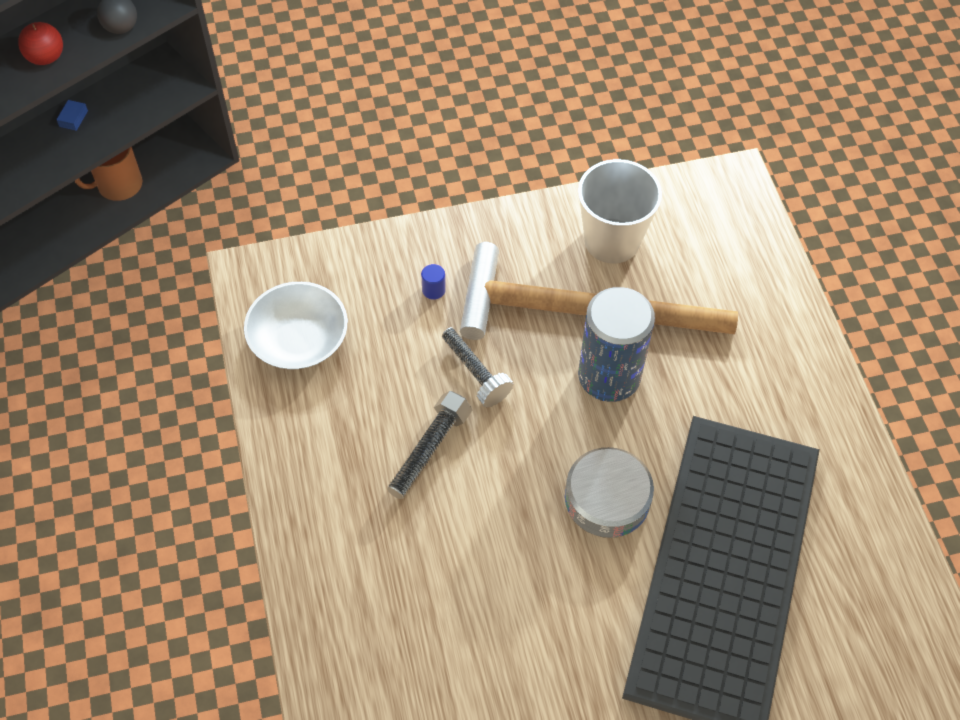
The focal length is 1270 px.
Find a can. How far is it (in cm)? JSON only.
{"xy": [608, 492], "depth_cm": 123.1}
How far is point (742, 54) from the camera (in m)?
2.82
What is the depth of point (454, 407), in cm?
128.2
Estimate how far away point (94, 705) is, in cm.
206.8
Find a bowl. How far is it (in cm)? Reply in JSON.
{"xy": [295, 325], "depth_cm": 136.3}
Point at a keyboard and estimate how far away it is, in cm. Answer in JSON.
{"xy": [723, 576], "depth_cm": 121.0}
